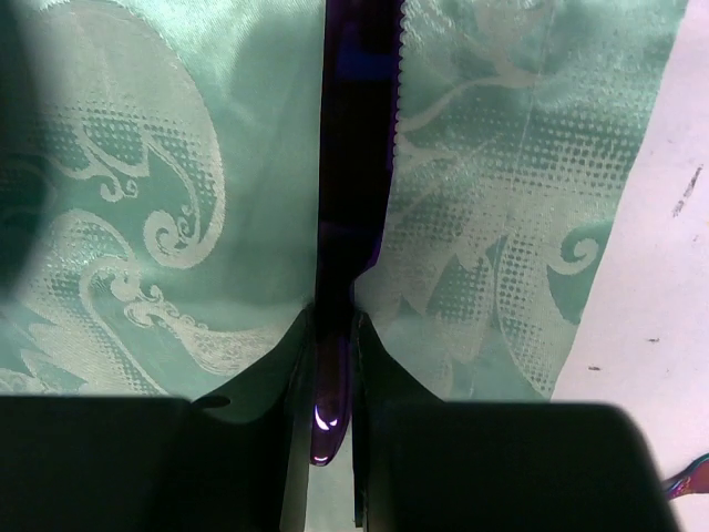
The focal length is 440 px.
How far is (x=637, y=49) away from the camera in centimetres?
10.8

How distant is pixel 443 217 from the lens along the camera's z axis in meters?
0.13

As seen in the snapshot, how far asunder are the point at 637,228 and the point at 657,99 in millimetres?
38

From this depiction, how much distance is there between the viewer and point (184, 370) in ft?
0.55

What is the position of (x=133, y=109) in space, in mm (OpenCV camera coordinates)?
(-61, -45, 119)

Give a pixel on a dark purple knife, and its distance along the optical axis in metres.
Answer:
[355, 166], 0.123 metres

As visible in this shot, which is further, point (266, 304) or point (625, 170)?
point (266, 304)

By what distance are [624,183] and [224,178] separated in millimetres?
117

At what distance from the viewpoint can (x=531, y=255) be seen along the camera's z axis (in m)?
0.14

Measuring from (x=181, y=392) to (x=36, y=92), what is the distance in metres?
0.11

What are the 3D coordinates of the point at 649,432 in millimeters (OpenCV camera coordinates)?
(120, 65, 174)

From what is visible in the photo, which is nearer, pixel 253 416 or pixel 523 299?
pixel 253 416

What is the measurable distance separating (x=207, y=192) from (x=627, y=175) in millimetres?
123

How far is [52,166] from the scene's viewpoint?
12.8 cm

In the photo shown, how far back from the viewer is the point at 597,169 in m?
0.12

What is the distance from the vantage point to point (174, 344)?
6.30 inches

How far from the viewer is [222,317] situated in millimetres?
153

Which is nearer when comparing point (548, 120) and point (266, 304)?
point (548, 120)
